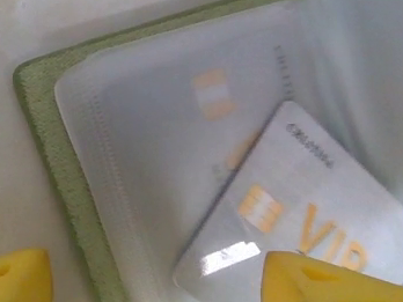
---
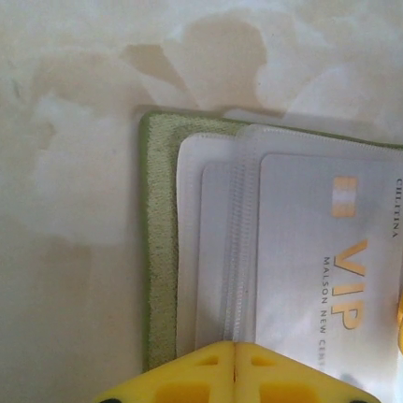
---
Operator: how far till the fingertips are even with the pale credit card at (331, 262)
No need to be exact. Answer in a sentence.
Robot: The gripper's remaining advance to be level with the pale credit card at (331, 262) is 2 cm.
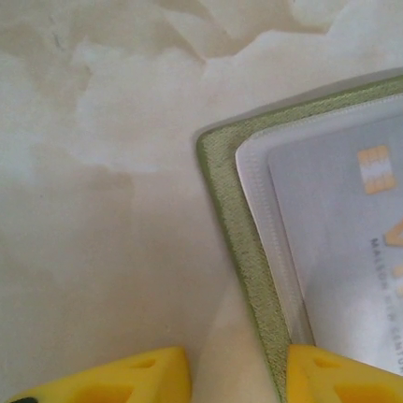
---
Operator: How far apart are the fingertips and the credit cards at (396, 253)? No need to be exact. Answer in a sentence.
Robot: From the fingertips, the distance to the credit cards at (396, 253) comes to 5 cm.
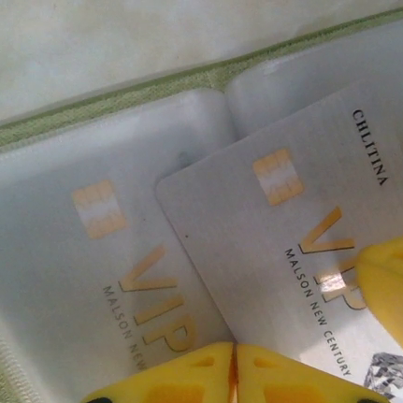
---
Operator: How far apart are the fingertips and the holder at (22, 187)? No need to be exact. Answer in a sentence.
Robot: The holder at (22, 187) is located 6 cm from the end effector's fingertips.
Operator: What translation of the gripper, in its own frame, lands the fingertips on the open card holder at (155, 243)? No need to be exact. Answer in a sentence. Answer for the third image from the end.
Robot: Using the gripper's own axes, the move from the fingertips to the open card holder at (155, 243) is 2 cm to the left, 3 cm up and 1 cm forward.
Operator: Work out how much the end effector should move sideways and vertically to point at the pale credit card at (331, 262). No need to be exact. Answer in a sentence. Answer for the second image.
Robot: Depth aside, aligning with the pale credit card at (331, 262) needs a move of 3 cm to the right and 2 cm up.
